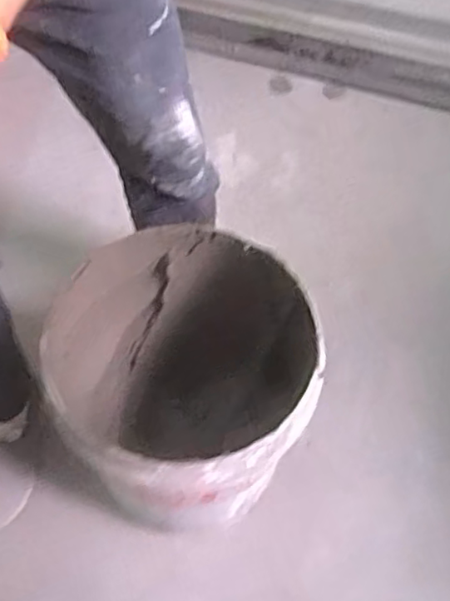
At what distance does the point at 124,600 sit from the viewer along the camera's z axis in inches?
32.71

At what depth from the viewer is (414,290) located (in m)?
1.206

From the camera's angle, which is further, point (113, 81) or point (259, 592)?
point (259, 592)

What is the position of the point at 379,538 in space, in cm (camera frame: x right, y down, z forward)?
(22.7, 35.4, 92.2)

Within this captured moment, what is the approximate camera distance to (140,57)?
62.0 centimetres

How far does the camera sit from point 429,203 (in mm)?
1321

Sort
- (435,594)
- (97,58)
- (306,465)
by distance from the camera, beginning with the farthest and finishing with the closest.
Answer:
1. (306,465)
2. (435,594)
3. (97,58)

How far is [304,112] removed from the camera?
1368 mm

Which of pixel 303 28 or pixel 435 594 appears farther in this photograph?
pixel 303 28

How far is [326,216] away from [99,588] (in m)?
0.797

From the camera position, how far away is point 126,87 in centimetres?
63.8

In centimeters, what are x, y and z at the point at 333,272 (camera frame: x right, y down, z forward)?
(19.5, -4.6, 118.3)

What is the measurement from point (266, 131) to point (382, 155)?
0.239m

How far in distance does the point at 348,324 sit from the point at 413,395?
162mm

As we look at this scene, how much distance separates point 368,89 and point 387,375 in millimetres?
637

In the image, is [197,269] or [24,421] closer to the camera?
[197,269]

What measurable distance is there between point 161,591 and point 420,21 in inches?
50.37

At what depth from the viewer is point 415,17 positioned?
1473 millimetres

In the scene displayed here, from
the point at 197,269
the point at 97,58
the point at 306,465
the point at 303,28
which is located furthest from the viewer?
the point at 303,28

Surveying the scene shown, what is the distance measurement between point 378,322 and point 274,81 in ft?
1.940

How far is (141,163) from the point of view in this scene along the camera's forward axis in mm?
716

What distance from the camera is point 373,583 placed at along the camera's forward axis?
2.878 feet

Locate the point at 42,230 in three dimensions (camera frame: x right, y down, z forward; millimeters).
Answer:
(-351, -130, 1188)
